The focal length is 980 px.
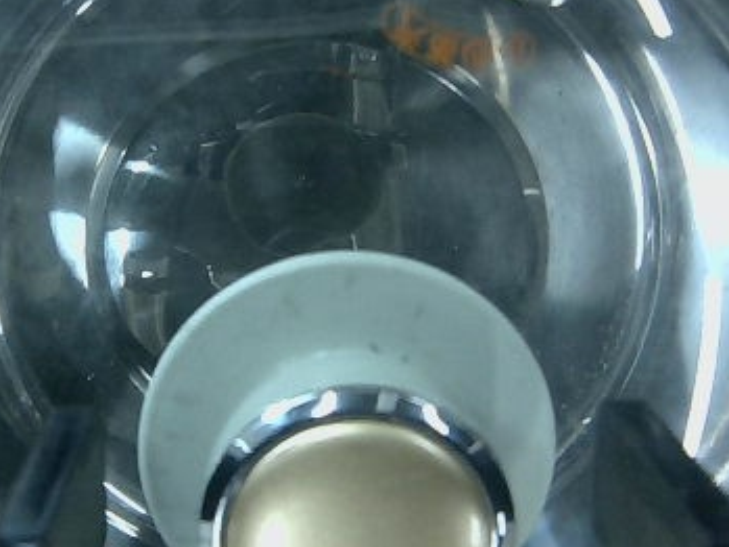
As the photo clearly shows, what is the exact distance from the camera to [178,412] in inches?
6.06

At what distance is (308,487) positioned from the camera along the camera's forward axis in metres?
0.135

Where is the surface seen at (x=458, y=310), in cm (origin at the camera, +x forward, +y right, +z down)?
(15.4, 1.4, 0.6)

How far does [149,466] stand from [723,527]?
8.6 centimetres

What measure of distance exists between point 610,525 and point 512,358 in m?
0.028

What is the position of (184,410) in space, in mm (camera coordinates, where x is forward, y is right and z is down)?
(153, -28, 21)

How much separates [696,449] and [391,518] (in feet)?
0.378

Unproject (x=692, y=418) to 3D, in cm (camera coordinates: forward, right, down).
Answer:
(23.1, 7.4, 3.2)

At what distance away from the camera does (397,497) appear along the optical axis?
0.136 meters

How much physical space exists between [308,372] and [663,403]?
124 mm

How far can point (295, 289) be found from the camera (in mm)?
151

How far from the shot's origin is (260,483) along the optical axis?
135 millimetres

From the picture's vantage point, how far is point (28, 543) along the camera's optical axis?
110mm

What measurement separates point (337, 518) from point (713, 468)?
0.393ft

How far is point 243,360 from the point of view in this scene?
150mm

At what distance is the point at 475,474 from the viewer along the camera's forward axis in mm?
137

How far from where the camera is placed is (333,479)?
5.30 inches
